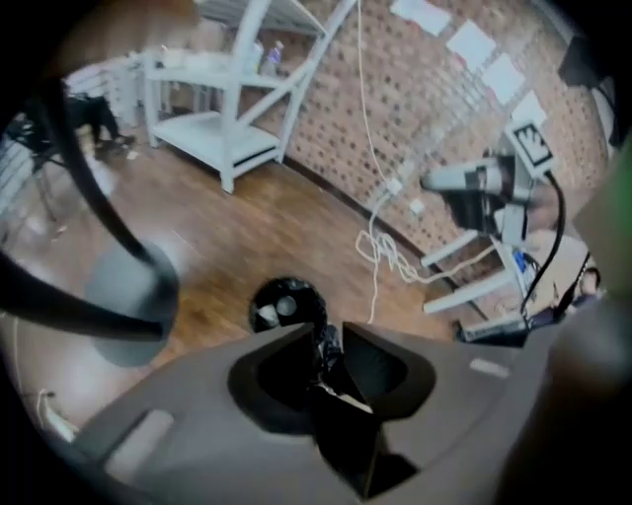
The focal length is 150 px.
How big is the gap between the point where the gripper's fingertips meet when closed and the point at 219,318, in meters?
0.525

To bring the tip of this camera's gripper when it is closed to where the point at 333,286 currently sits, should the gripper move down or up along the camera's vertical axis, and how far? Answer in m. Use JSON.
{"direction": "down", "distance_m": 0.120}

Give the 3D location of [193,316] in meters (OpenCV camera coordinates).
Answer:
(-0.446, 0.222, 0.391)

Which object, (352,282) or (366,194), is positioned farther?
(366,194)

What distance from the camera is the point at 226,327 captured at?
1.415 ft

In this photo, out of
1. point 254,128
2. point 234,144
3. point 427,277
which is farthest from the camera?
point 427,277

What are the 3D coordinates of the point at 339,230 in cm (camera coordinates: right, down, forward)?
(10.6, -13.9, 94.8)

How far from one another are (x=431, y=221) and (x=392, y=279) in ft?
1.830

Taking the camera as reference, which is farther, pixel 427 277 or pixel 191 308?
pixel 427 277

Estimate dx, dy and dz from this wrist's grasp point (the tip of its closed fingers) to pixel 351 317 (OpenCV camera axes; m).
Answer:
(0.131, 0.268, 0.577)

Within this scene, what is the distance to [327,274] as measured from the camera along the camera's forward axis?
74.5cm

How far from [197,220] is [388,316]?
110.9 centimetres

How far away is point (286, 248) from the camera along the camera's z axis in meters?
0.711

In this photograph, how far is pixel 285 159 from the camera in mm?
1017

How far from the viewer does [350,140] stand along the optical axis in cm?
80.6

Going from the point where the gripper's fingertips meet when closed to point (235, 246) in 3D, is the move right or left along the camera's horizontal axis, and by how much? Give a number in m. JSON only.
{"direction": "left", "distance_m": 0.387}

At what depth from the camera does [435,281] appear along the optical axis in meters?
1.256

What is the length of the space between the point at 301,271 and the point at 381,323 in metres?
0.523

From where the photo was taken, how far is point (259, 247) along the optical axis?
644 mm

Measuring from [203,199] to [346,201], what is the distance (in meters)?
0.937

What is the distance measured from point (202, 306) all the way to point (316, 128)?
1136 mm

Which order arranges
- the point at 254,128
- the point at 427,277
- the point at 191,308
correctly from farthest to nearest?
the point at 427,277, the point at 254,128, the point at 191,308

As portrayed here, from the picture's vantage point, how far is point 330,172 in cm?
99.9

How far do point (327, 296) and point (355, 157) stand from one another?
0.881 metres

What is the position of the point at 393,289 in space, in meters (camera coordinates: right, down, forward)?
(0.466, 0.250, 0.911)

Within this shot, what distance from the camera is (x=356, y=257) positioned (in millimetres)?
898

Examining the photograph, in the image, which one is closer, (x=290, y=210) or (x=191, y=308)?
(x=191, y=308)
